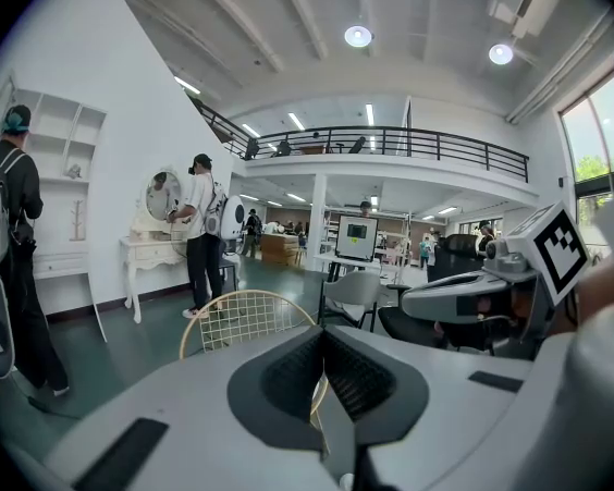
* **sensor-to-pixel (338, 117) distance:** 4.83 meters
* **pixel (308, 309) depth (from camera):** 2.05 meters
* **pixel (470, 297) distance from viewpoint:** 0.10 meters
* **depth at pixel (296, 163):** 3.70 meters
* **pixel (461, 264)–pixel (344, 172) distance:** 2.94 meters
